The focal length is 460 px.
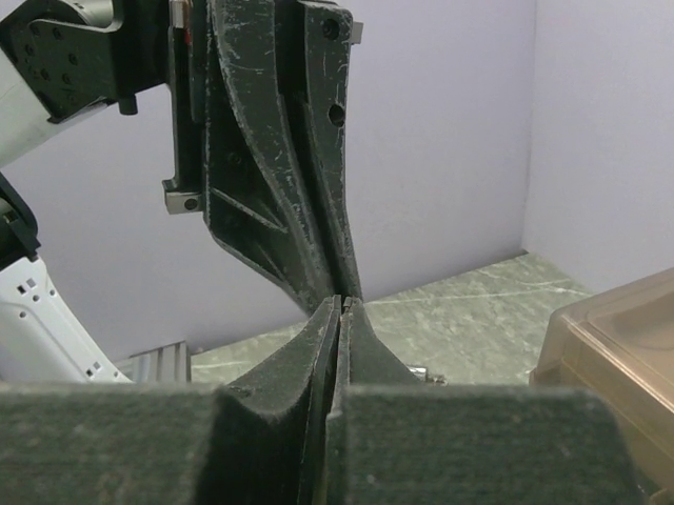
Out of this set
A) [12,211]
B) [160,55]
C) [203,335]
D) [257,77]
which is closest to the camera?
[257,77]

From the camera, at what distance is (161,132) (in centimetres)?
67.6

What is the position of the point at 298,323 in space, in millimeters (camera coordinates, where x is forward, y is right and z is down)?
(866, -71, 134)

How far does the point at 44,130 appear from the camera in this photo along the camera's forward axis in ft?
0.991

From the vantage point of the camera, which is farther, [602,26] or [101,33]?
[602,26]

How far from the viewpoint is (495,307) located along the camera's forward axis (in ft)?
2.624

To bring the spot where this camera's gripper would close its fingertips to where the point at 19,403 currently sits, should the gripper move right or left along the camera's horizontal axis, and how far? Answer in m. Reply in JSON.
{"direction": "left", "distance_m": 0.025}

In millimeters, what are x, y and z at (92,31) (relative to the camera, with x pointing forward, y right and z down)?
(239, -126, -114)

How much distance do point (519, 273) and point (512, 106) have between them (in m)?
0.317

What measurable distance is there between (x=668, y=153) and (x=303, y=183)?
0.640 meters

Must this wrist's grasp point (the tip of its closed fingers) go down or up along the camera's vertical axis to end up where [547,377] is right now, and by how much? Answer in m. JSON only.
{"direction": "down", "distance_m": 0.122}

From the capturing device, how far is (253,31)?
163 millimetres

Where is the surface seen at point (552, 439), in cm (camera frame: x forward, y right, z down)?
(3.0, 1.5, 1.3)

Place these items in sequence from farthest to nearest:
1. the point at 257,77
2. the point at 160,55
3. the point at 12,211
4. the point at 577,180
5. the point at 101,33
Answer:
the point at 577,180, the point at 12,211, the point at 160,55, the point at 101,33, the point at 257,77

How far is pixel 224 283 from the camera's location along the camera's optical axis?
815mm

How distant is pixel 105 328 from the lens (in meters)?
0.787

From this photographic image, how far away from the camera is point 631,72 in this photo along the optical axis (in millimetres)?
619

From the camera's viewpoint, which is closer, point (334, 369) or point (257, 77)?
point (334, 369)

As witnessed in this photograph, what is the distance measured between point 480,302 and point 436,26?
47.6 cm

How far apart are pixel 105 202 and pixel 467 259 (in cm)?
67.4

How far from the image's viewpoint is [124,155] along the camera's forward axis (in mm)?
675

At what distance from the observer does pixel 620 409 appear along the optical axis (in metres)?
0.403

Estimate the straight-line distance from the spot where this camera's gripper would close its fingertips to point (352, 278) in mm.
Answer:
24

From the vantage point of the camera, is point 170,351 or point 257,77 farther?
point 170,351

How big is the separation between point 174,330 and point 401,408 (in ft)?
2.814

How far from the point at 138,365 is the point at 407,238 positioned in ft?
1.747

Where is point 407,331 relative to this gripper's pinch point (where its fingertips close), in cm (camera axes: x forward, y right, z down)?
(63.3, 11.9, 11.9)
